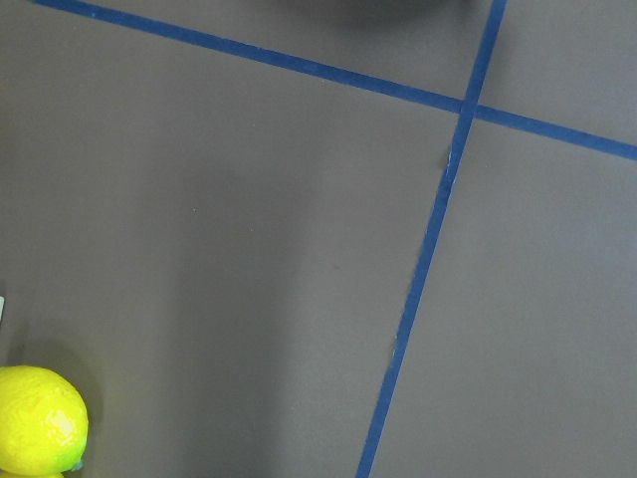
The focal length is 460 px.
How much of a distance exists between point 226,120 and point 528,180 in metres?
0.23

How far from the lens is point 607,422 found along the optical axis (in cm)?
35.3

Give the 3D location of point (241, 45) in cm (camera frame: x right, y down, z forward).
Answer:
(-5.8, -14.3, 34.3)

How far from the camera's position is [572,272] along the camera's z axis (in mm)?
347

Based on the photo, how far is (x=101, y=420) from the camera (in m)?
0.36

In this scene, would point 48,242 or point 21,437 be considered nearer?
point 21,437

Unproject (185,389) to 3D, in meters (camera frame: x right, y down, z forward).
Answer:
(-0.105, 0.120, 0.361)

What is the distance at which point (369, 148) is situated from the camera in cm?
34.5

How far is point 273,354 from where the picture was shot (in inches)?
14.07

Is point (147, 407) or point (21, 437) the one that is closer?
point (21, 437)

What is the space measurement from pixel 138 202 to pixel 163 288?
69mm

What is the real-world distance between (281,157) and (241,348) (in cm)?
15.0

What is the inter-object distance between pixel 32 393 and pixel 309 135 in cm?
26.9

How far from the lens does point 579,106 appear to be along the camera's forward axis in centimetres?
33.9

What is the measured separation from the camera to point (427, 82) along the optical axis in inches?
13.41

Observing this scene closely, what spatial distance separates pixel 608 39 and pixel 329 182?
229 mm

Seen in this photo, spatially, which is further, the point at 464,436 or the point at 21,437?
the point at 464,436

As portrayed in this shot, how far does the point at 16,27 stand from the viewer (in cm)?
34.8

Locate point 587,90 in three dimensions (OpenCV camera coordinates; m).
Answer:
(0.197, -0.108, 0.338)

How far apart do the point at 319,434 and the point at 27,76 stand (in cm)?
35.6

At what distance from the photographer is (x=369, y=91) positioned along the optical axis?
0.34 meters
